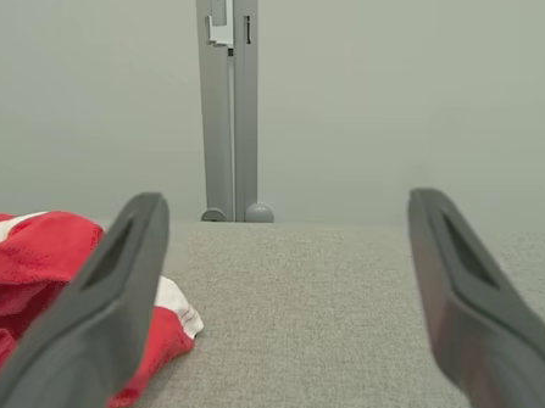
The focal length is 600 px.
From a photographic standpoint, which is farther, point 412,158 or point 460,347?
point 412,158

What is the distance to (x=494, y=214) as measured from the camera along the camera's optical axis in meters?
0.730

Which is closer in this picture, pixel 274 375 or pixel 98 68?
pixel 274 375

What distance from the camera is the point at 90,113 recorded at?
0.703 m

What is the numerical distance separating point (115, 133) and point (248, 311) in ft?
1.326

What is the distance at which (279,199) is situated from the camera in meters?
0.734

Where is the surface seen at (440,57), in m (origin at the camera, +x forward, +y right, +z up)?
(0.664, 0.187, 0.164)

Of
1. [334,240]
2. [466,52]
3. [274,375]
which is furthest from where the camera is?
[466,52]

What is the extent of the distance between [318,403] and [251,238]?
7.23 inches

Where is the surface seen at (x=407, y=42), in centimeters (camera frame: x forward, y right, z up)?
(66.0, 15.0, 18.1)

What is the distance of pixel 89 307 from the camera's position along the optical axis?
0.085m

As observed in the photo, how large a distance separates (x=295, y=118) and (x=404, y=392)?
42.7 centimetres

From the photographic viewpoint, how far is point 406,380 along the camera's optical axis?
1.080 ft

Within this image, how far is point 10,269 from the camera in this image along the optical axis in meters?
0.249

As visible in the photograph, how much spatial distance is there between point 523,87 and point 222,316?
0.478 metres

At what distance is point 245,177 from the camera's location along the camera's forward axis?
2.359 feet

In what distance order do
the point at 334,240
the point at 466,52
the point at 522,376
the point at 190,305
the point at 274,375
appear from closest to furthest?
the point at 522,376 < the point at 274,375 < the point at 190,305 < the point at 334,240 < the point at 466,52

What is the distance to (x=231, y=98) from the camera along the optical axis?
2.246ft

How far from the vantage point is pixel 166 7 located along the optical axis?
0.658 metres

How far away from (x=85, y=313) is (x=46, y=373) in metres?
0.010

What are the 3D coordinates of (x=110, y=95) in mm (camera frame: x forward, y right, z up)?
(694, -191, 127)

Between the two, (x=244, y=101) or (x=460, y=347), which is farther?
(x=244, y=101)

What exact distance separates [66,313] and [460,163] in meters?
0.675
